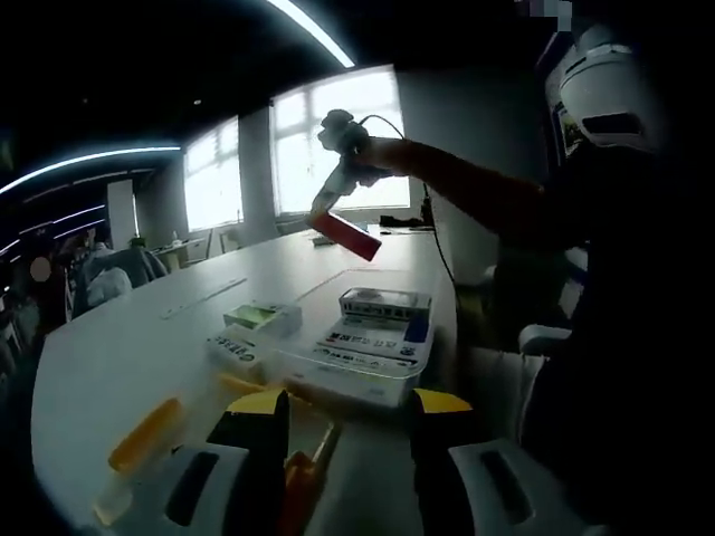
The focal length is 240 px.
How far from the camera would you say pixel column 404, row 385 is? approximately 189 mm
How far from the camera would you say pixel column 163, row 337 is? approximately 333 mm
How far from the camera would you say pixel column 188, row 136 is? approximately 2989 mm
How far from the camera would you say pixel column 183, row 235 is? approximately 3624 mm
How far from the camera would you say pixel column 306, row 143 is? approximately 2473 mm
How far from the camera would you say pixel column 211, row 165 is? approximately 3039 mm
